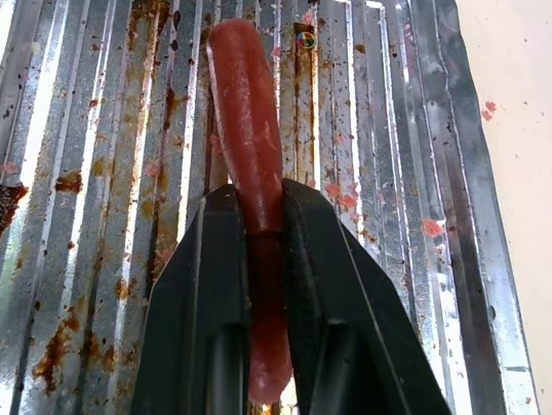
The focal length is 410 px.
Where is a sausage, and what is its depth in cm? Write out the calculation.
Location: (240, 75)
Opposite edges: (234, 19), (280, 393)
Apparent span = √((280 - 234)² + (393 - 19)²) = 377 px
Real span ≈ 9.3 cm
Distance = focal length × real span / apparent span = 410 × 9.3 / 377 = 10.1 cm
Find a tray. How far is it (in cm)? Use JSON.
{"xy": [78, 160], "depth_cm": 11.2}
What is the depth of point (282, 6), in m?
0.141
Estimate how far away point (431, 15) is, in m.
0.148
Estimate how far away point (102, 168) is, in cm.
11.2
